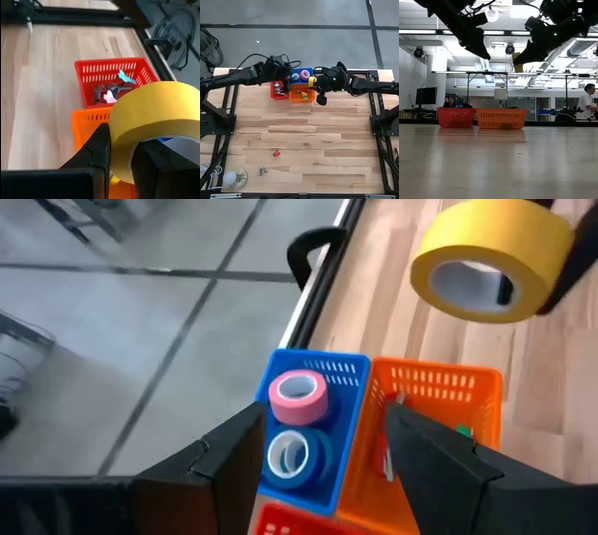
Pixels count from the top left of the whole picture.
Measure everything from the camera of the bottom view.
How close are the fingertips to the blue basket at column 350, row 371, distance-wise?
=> 22.3 cm
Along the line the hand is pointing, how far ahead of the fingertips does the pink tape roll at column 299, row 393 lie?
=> 20.4 cm
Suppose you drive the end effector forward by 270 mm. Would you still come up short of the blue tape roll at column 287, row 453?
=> no
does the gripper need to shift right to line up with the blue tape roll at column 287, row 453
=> no
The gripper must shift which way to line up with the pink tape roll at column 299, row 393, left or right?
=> left
